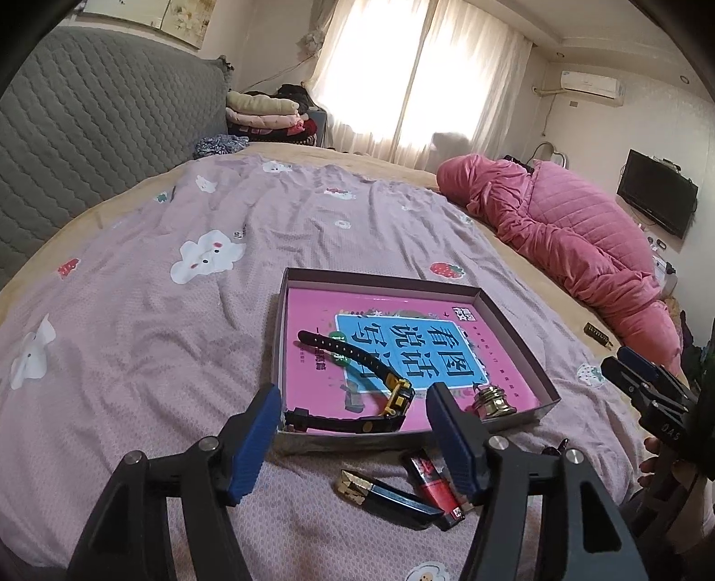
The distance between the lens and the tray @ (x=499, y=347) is 34.5 cm.
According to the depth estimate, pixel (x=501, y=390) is 22.9 cm from the camera.
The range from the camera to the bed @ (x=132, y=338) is 22.1 cm.
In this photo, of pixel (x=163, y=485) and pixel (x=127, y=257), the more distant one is pixel (x=127, y=257).
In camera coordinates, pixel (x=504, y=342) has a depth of 34.6 cm.
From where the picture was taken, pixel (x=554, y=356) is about 36.6 cm away.
